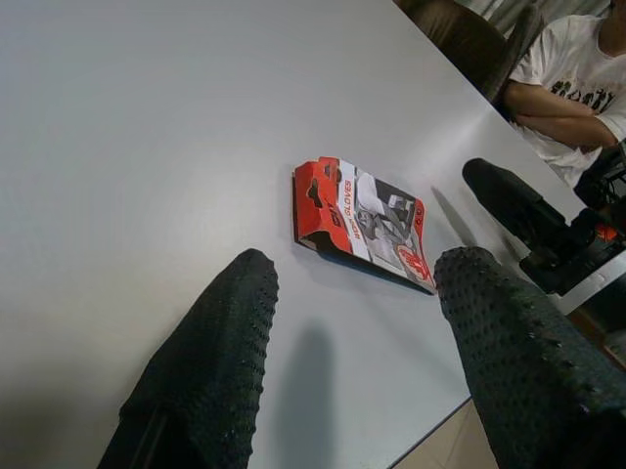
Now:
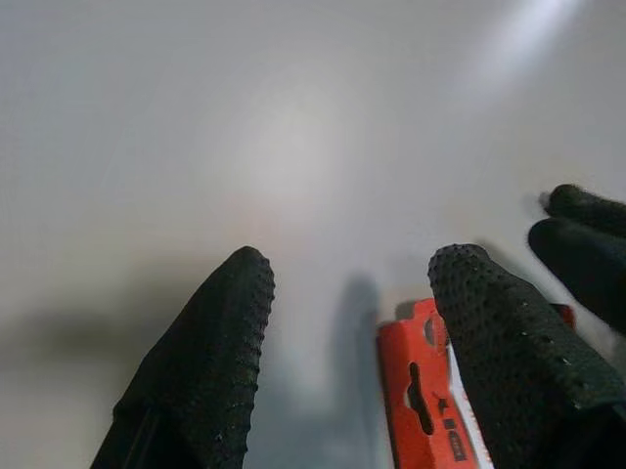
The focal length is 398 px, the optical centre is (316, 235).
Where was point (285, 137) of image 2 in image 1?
[290, 86]
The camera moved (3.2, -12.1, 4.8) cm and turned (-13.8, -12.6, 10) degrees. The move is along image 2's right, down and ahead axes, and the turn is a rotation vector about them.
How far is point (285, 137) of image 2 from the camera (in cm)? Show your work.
Same point in image 1: (290, 86)
Lens distortion: small
Corrected for the turn = (290, 86) rotated by (13.8, 12.6, -10) degrees = (342, -37)
Shift in y = -37 − 137 = -174 px
Pixels from centre = -37 − 235 = -272 px
Depth = (focal length × move down − pixels from centre × move ahead) / shift = (398 × (-12.1) − (-272) × 4.8) / (-174) = (-4815.8 − (-1305.6)) / (-174) = -3510.2 / (-174) = 20.2 cm
